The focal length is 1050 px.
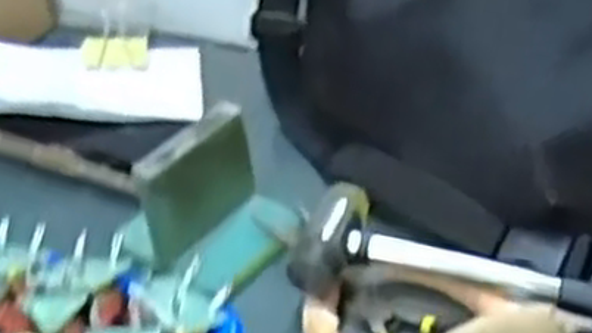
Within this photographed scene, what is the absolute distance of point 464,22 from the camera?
0.543m

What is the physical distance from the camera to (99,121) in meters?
0.608

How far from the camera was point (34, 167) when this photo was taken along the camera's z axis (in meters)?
0.601

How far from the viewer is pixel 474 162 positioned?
51.9 cm

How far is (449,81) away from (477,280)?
112mm

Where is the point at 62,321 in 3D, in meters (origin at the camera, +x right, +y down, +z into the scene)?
(-0.098, 0.066, 0.453)

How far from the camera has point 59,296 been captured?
46.0cm

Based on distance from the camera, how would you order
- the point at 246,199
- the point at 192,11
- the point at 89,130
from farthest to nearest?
the point at 192,11 > the point at 89,130 > the point at 246,199

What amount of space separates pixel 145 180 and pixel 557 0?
0.771ft

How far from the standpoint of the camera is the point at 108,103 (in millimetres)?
670

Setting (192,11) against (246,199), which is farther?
(192,11)

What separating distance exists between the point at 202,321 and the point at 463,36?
20.3 cm

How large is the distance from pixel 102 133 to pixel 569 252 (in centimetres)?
27.3

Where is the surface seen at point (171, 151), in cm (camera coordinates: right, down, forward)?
(-5.8, -0.7, 49.6)

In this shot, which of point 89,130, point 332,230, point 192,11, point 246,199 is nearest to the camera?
point 332,230

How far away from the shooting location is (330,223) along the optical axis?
484 mm

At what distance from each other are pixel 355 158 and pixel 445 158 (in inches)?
1.97

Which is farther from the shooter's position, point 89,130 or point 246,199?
point 89,130

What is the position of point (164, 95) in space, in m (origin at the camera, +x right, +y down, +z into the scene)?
(-0.083, -0.045, 0.671)

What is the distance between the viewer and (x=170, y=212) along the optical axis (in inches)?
19.64

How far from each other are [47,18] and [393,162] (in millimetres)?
306

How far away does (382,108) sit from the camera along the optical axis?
544mm
